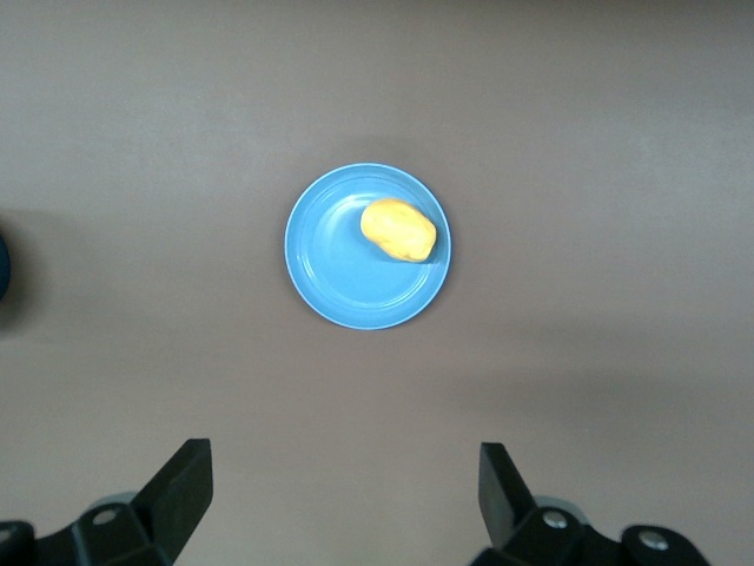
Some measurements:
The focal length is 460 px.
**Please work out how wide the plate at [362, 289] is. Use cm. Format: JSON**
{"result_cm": 20.0}

